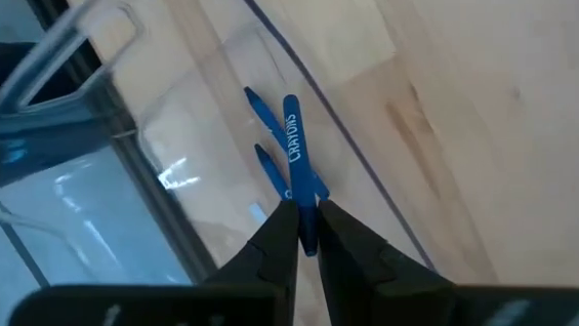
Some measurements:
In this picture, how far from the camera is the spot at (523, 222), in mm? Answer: ~198 mm
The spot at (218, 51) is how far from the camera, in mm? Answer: ~216 mm
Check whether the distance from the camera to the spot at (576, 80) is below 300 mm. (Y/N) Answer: Y
